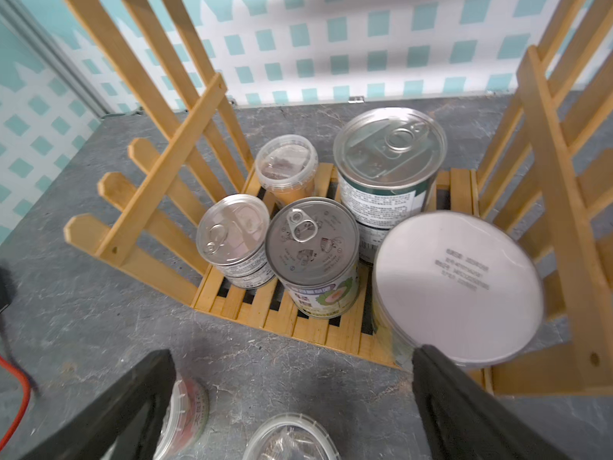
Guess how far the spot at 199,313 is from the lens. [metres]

0.303 metres.

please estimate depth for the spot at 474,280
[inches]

6.0 inches.

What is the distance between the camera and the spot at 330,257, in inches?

7.8 inches.

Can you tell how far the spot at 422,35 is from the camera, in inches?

15.2 inches.

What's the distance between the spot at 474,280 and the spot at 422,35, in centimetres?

38.4 centimetres.

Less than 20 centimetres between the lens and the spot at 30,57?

Nope.

